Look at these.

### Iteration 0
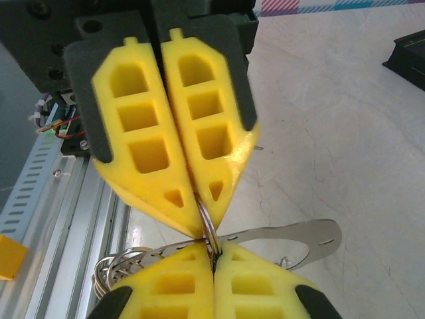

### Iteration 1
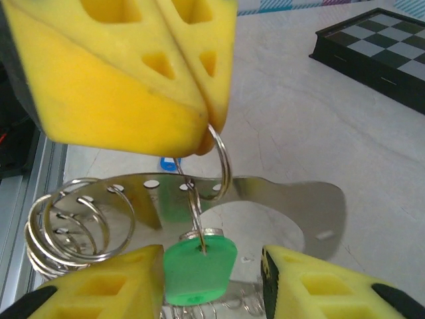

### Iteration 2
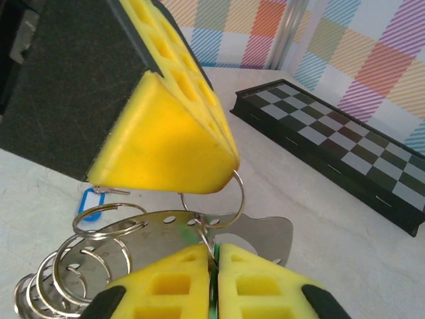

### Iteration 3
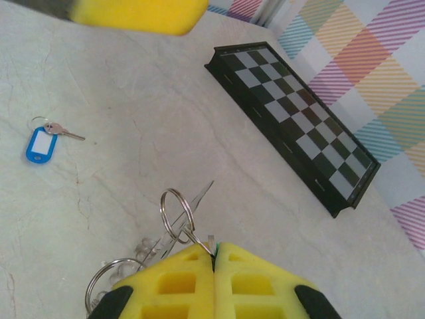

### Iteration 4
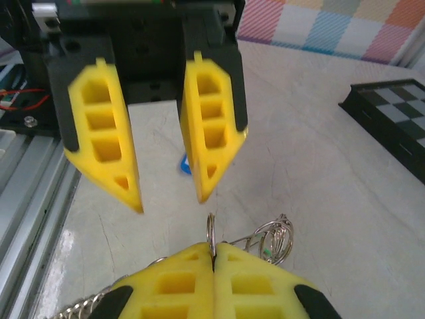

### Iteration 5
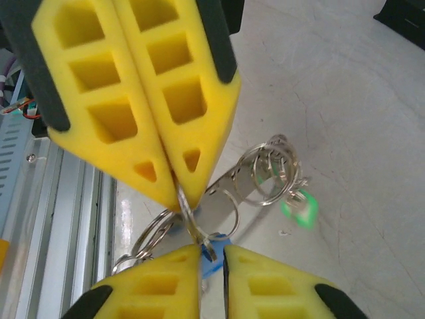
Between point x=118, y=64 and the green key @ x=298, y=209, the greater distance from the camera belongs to the green key @ x=298, y=209.
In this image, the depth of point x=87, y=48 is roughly 6.1 cm.
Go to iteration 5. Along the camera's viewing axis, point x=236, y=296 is 6.1 cm out.
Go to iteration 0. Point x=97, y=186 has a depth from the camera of 32.2 cm.
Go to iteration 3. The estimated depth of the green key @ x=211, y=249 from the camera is 8.5 cm.
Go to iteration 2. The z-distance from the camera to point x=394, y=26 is 53.3 cm.
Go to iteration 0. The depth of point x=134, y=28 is 8.6 cm.
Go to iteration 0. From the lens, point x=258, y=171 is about 31.9 cm away.
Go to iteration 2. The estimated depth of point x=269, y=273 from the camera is 7.0 cm.
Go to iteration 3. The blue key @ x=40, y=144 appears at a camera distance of 27.0 cm.
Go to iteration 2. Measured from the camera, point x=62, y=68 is 6.2 cm away.
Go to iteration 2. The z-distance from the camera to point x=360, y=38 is 59.3 cm.
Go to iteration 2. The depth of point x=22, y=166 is 30.4 cm.
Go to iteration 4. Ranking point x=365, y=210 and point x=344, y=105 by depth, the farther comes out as point x=344, y=105.
